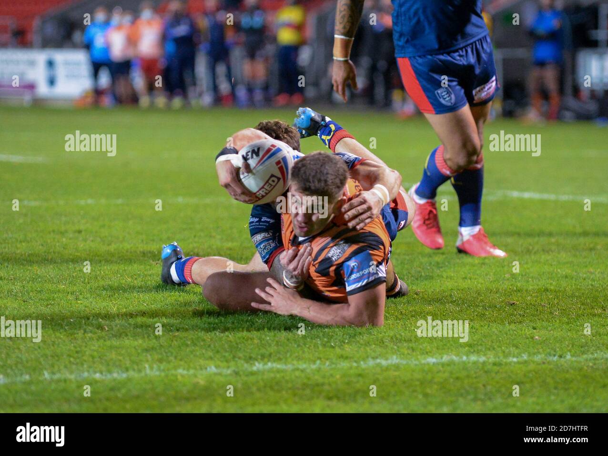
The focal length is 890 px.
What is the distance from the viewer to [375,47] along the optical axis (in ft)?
69.8

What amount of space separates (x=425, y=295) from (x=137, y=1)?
29280mm

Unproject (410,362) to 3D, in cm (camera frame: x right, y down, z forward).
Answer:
(43, 55, 359)

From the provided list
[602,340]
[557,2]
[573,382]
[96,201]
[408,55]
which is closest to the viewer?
[573,382]

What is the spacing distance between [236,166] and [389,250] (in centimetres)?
82

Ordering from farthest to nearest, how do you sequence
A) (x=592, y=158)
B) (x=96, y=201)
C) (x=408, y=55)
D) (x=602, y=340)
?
1. (x=592, y=158)
2. (x=96, y=201)
3. (x=408, y=55)
4. (x=602, y=340)

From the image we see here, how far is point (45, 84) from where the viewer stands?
82.0 feet

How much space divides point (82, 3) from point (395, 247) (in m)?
28.1

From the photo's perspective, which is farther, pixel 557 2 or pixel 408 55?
pixel 557 2

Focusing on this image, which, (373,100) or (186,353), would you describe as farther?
(373,100)

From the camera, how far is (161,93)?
2683 centimetres

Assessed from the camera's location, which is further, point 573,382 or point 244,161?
point 244,161

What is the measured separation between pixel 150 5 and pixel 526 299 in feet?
93.2

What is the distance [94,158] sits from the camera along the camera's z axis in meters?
11.7

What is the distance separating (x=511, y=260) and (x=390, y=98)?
56.3 ft

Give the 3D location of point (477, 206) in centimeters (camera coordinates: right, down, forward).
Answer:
(120, -15, 613)

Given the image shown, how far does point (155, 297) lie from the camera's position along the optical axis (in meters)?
4.69

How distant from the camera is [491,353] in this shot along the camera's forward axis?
12.3 ft

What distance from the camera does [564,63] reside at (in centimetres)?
1940

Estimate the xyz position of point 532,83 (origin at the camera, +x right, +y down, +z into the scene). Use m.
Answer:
(4.93, -3.13, 19.18)

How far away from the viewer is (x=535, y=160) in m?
12.1

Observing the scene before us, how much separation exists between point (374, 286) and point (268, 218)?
0.86 meters

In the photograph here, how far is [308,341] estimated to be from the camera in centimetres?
388
